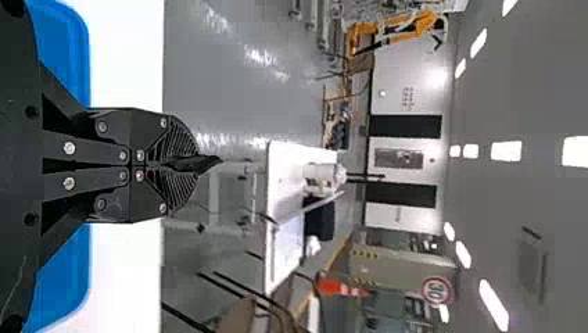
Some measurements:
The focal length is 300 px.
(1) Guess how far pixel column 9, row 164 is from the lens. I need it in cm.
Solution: Close to 8.1 cm.
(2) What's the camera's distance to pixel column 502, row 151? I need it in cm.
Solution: Roughly 470.7 cm.
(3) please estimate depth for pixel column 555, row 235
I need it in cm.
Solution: 308.5 cm from the camera.
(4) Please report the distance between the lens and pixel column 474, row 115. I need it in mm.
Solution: Pixel column 474, row 115 sits about 6380 mm away.
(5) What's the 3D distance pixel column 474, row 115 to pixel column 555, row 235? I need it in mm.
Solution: It's about 3924 mm.
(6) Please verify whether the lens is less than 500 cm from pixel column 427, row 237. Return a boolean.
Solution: false
